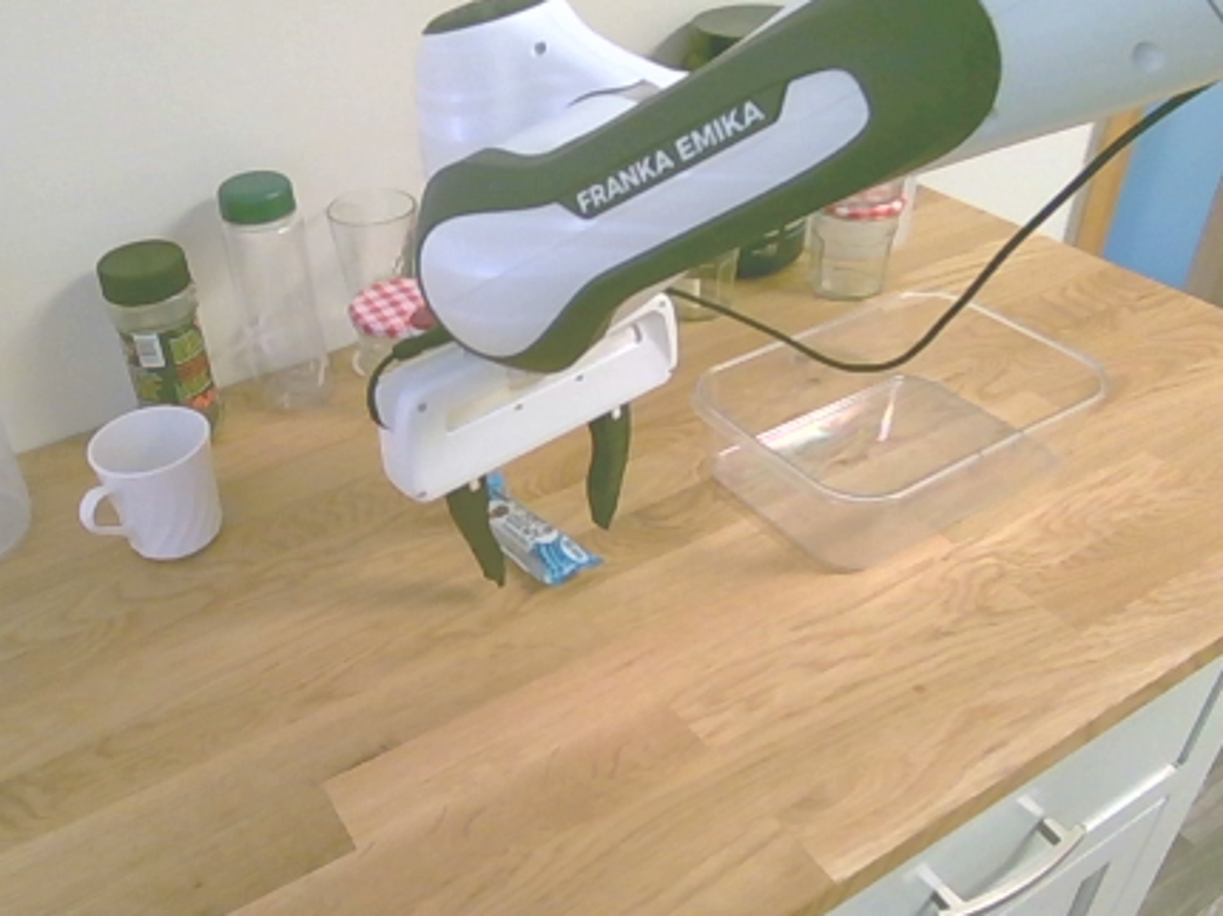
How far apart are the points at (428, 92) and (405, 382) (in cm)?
15.2
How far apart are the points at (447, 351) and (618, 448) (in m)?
0.156
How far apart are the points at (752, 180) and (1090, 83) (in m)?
0.102
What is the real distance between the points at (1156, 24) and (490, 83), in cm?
28.5
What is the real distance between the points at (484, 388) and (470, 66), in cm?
17.9
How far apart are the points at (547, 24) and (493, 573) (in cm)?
33.9
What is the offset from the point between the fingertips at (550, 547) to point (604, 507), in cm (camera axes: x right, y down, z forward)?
3.6, -2.7, -0.2
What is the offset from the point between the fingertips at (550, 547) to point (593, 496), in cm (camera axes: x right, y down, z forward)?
2.9, -3.4, 0.6
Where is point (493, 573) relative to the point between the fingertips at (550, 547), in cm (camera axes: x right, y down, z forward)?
-3.8, 1.4, -3.0
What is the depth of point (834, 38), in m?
0.340
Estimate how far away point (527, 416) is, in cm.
65.5
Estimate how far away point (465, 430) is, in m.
0.633
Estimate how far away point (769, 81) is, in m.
0.356
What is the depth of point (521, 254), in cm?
43.9
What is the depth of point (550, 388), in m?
0.655
